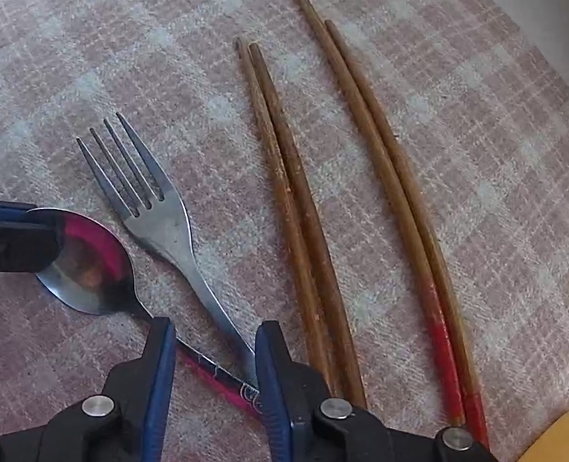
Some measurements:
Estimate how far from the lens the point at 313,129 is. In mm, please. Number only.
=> 166
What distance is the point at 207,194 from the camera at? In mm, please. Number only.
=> 155
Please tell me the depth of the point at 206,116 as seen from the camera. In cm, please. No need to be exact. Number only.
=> 16
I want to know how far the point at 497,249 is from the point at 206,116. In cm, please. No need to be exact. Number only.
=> 14
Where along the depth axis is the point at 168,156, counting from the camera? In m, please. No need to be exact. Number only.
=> 0.16
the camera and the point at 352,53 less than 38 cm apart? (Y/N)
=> Y
